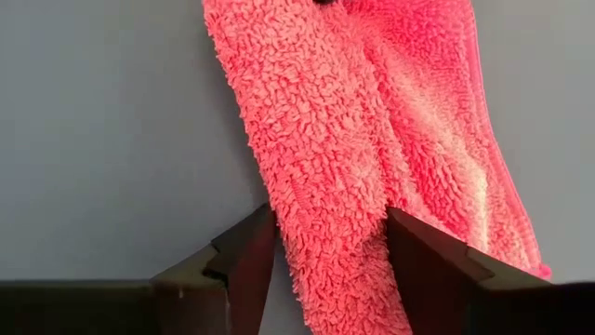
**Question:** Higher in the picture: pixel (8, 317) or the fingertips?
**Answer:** the fingertips

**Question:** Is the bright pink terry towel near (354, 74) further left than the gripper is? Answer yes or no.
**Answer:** no

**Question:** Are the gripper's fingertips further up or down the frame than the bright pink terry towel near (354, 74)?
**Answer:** down

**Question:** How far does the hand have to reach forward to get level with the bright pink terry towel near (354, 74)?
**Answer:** 2.2 centimeters

